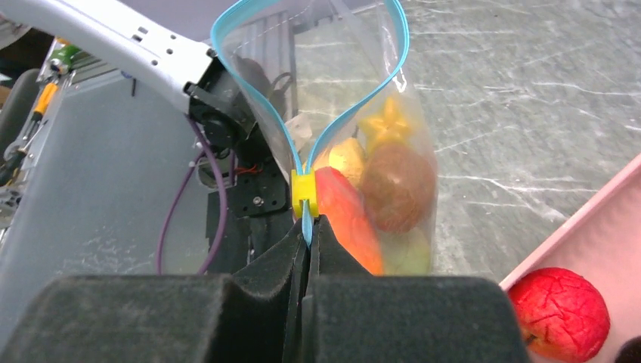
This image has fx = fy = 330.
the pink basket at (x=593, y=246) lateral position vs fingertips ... 25.4 cm right
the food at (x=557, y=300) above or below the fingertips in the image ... below
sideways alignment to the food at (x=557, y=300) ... 17.5 cm right
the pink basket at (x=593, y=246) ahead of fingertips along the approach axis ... 6.7 cm
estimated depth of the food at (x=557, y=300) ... 23.7 cm
